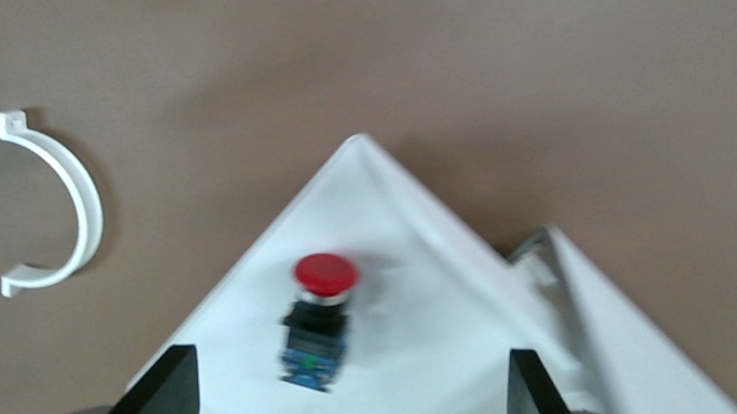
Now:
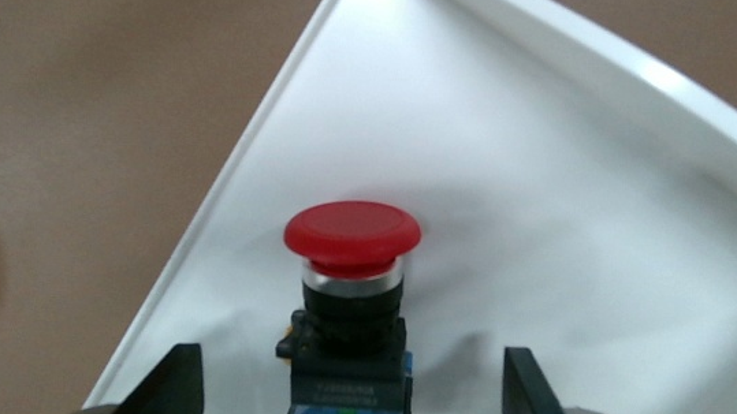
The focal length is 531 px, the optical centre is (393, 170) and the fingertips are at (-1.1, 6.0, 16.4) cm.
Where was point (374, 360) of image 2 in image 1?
[327, 335]
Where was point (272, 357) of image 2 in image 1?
[277, 323]
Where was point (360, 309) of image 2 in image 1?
[323, 311]
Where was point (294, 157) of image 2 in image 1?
[302, 231]
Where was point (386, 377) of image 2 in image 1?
[332, 344]
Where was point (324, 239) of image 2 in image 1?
[309, 277]
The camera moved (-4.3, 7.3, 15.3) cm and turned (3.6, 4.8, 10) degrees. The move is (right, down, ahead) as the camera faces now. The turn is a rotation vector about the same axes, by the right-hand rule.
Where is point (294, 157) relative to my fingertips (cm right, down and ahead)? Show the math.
Same point in image 1: (302, 231)
Lens distortion: small
With the camera's turn undone = (302, 231) rotated by (-3.6, -4.8, -10) degrees = (270, 286)
Shift in y = 286 − 157 = 129 px
Pixels from centre = 286 − 170 = 116 px
Depth = (focal length × move down − pixels from centre × move ahead) / shift = (531 × 7.3 − 116 × 15.3) / 129 = (3876.3 − 1774.8) / 129 = 2101.5 / 129 = 16.3 cm
Right of the camera = (x − centre x) × depth / focal length = (294 − 393) × 16.3 / 531 = -3.0 cm
Down from the camera = (y − centre y) × depth / focal length = (157 − 170) × 16.3 / 531 = -0.4 cm
From the fingertips = (right, down, depth) − fingertips = (-3.0, -0.4, 16.3) − (-1.1, 6.0, 16.4) = (-1.9, -6.4, -0.1) cm
Between the fingers? no
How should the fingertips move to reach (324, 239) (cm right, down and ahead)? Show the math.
Same point in image 1: (309, 277)
Lens distortion: small
With the camera's turn undone = (309, 277) rotated by (-3.6, -4.8, -10) degrees = (285, 331)
Shift in y = 331 − 239 = 92 px
Pixels from centre = 331 − 170 = 161 px
Depth = (focal length × move down − pixels from centre × move ahead) / shift = (531 × 7.3 − 161 × 15.3) / 92 = (3876.3 − 2463.3) / 92 = 1413 / 92 = 15.4 cm
Right of the camera = (x − centre x) × depth / focal length = (324 − 393) × 15.4 / 531 = -2.0 cm
Down from the camera = (y − centre y) × depth / focal length = (239 − 170) × 15.4 / 531 = 2.0 cm
From the fingertips = (right, down, depth) − fingertips = (-2.0, 2.0, 15.4) − (-1.1, 6.0, 16.4) = (-0.9, -4.0, -1.0) cm
Between the fingers? no
